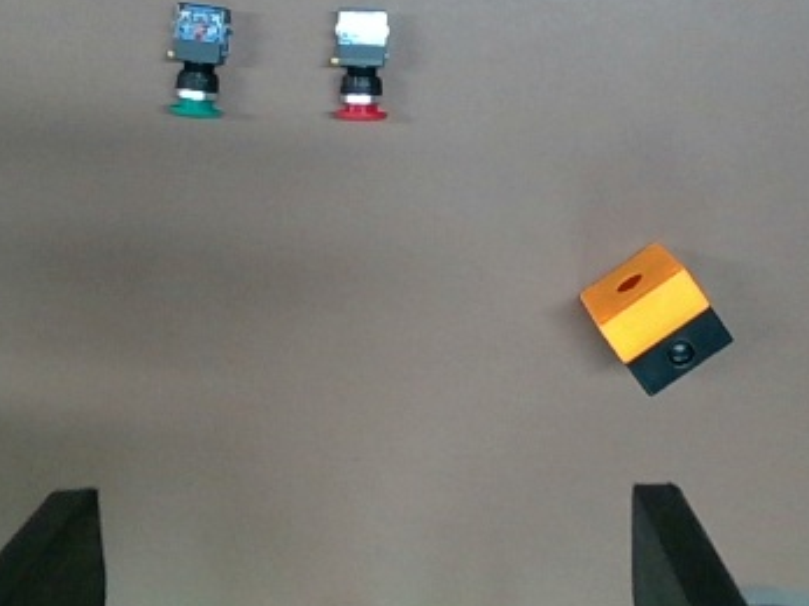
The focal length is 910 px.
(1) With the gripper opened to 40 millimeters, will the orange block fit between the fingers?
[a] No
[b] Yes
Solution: a
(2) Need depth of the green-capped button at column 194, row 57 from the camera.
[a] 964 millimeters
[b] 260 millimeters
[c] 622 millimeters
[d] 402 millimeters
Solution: c
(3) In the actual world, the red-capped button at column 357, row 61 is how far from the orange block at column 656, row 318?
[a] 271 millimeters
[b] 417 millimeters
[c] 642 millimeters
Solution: a
